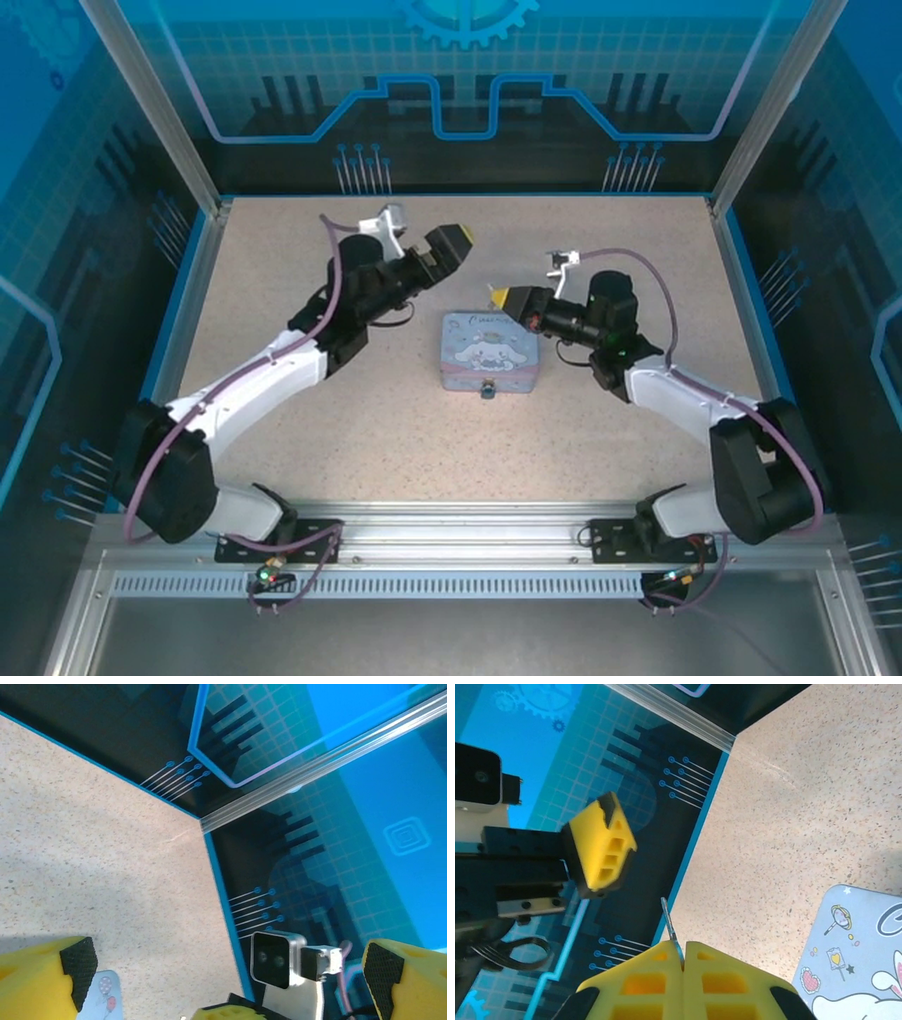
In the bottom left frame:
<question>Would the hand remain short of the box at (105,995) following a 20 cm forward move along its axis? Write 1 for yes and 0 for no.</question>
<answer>0</answer>
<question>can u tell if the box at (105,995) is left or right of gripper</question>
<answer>left</answer>
